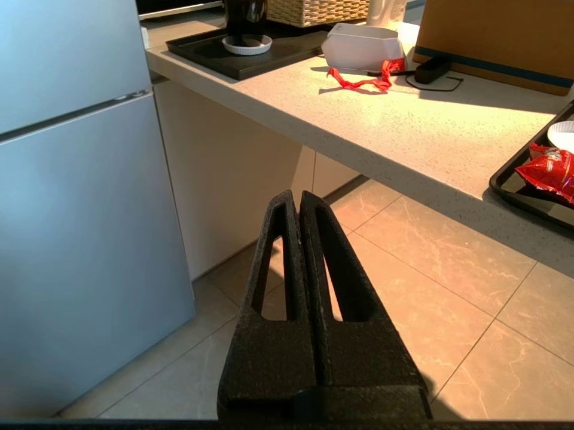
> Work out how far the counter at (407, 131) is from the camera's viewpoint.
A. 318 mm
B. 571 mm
B
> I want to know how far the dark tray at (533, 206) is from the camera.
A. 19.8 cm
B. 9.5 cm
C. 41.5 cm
C
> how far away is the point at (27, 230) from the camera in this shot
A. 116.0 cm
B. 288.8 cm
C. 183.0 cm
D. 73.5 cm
D
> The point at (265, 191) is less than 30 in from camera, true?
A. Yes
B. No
B
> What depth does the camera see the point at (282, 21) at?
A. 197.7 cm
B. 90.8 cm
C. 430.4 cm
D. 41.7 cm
B
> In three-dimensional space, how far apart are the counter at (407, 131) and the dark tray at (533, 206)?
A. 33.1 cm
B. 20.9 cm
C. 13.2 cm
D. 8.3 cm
B
